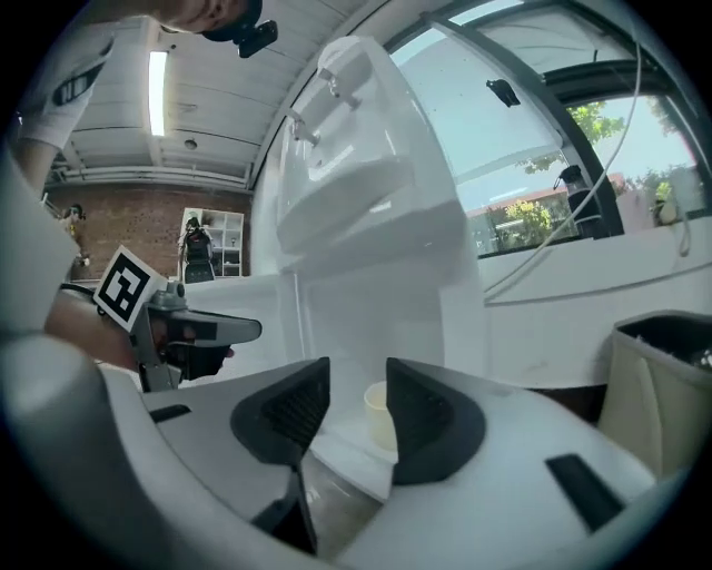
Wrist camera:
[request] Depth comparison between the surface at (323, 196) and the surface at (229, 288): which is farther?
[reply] The surface at (229, 288).
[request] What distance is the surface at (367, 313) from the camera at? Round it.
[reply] 36 cm.
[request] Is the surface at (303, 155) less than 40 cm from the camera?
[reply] Yep.
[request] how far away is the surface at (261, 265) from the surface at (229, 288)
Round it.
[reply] 209 cm.
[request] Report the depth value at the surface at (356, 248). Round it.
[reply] 18 cm.
